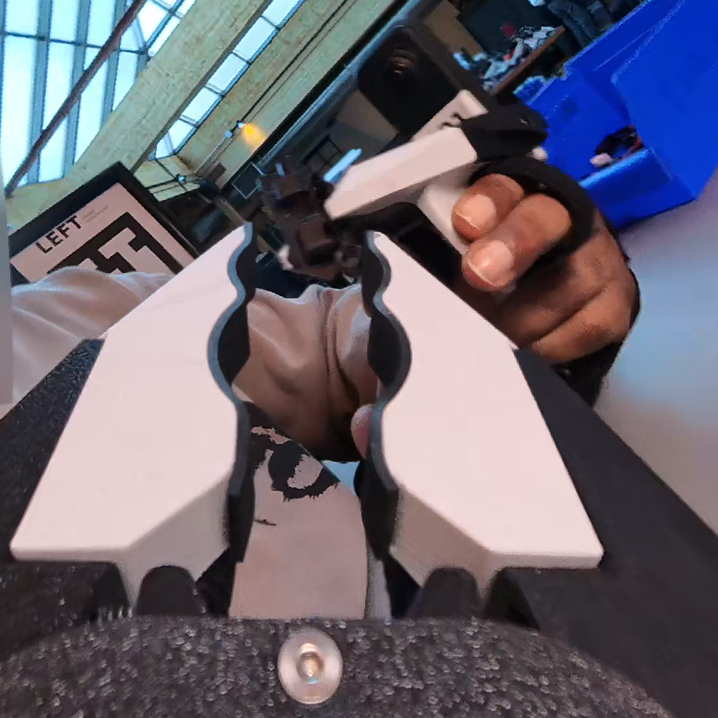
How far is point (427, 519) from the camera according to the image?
0.239 feet

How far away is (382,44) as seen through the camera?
0.842 feet

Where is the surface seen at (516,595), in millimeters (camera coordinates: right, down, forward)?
(17, 25, 68)

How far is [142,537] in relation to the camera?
65 millimetres

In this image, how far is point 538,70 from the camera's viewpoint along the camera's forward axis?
9.172ft

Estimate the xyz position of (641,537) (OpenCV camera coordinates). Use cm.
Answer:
(3.3, 2.0, 7.1)

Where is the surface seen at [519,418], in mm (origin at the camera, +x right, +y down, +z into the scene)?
(23, 8, 84)

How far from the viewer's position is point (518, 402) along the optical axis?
0.285 feet

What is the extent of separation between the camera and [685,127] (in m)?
0.371

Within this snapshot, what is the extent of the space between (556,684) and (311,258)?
0.394 feet

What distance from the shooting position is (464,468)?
0.077 m

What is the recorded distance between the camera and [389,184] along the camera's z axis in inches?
6.29

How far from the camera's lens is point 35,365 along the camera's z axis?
0.299 m
